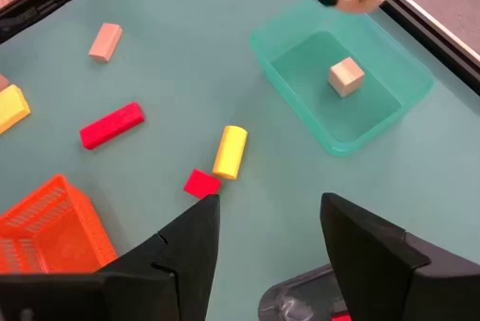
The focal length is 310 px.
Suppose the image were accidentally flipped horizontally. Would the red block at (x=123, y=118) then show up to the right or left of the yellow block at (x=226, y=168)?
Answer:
right
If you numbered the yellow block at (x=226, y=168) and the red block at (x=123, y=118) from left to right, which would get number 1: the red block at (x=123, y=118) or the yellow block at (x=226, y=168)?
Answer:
the red block
